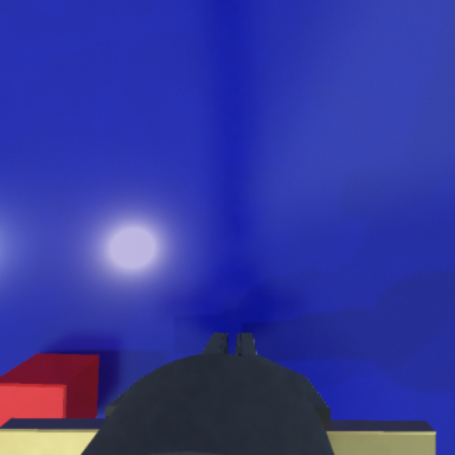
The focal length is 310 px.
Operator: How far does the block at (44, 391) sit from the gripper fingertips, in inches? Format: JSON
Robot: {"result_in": 3.5}
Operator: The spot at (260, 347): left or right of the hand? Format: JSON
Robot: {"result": "right"}
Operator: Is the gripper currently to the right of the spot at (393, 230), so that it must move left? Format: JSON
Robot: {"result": false}
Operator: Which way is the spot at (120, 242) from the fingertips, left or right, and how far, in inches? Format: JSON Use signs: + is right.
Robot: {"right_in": -2.5}
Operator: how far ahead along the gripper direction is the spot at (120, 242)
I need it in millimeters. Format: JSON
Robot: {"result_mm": 11}
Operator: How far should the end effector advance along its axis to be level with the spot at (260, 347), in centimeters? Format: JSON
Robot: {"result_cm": 1.4}
